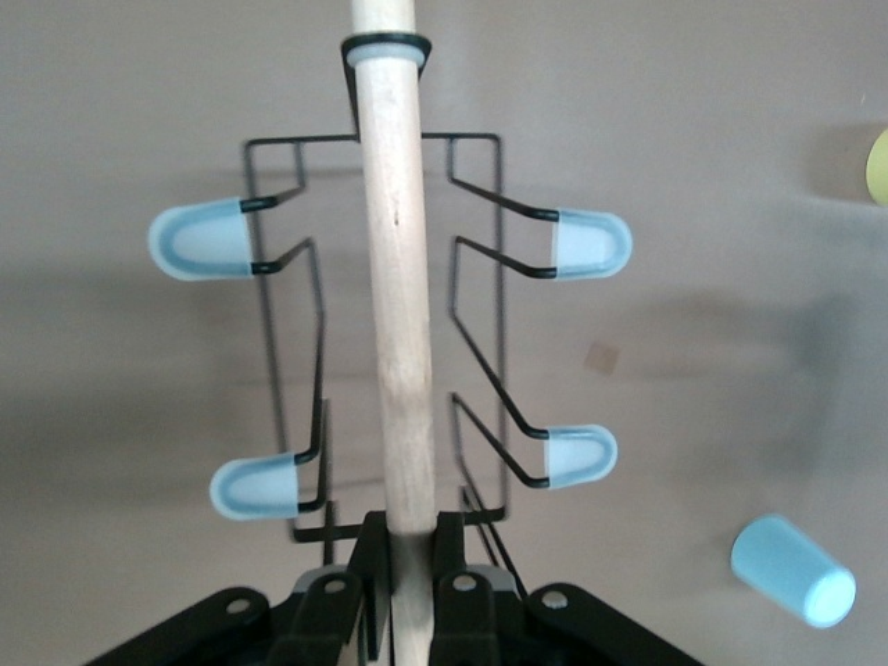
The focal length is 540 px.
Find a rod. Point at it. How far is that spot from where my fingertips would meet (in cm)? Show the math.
Where the fingertips would meet: pixel (414, 542), depth ≈ 16.4 cm
Rod: pixel (386, 79), depth ≈ 11.7 cm
Forward = object depth - fingertip depth = 11.7 - 16.4 = -4.7 cm
Right of the fingertips ≈ -0.3 cm
Down from the fingertips ≈ -11.9 cm
Distance = sqrt(forward^2 + right^2 + down^2) = sqrt((-4.7)^2 + (-0.3)^2 + (-11.9)^2) = 12.8 cm
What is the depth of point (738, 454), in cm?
52.9
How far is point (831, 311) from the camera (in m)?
0.520
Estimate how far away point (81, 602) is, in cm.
39.3
